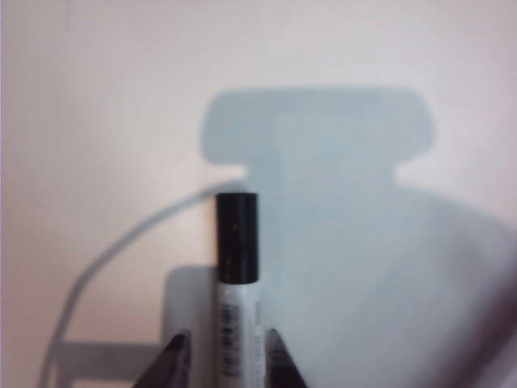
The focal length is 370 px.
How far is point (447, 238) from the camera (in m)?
0.132
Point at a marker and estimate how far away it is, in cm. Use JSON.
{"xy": [236, 267], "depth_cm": 12.4}
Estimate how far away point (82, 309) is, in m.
0.138
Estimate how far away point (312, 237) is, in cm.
13.4
